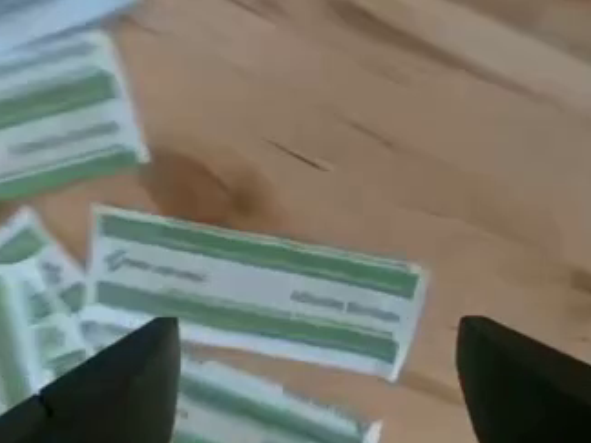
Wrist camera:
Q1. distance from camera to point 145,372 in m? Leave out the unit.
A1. 0.083

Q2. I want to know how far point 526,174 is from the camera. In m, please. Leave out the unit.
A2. 0.145

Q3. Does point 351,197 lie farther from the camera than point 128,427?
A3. Yes.

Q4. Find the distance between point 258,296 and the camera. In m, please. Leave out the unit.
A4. 0.160

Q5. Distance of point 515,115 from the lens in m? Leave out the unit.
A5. 0.141

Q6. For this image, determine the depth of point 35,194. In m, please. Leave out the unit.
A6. 0.155

